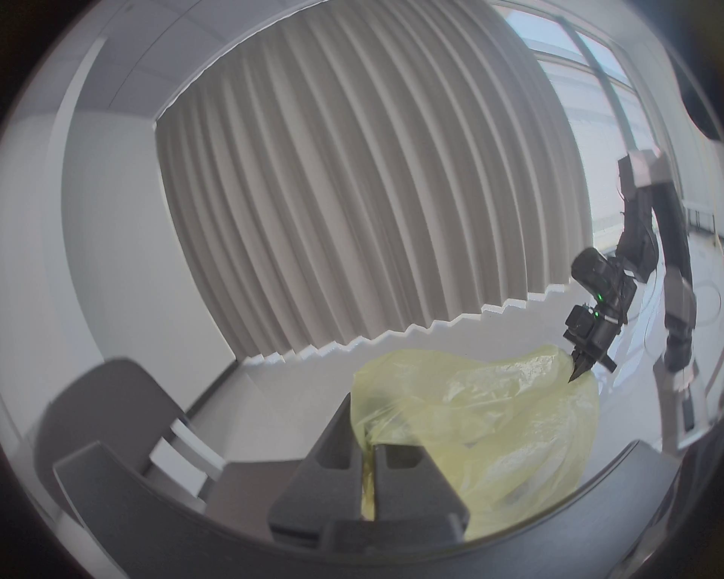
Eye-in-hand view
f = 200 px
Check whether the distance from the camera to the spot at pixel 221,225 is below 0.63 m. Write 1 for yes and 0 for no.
0
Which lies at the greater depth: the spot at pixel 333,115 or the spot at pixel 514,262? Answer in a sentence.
The spot at pixel 514,262, it's more distant.
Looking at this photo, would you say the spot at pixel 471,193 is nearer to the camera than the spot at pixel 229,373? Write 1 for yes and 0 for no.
1
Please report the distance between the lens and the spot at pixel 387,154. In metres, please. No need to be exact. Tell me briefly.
Roughly 1.04 m.
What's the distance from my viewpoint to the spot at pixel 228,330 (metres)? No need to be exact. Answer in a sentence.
The depth is 1.70 m.
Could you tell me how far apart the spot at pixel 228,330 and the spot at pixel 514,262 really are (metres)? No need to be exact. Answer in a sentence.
I get 2.51 m.
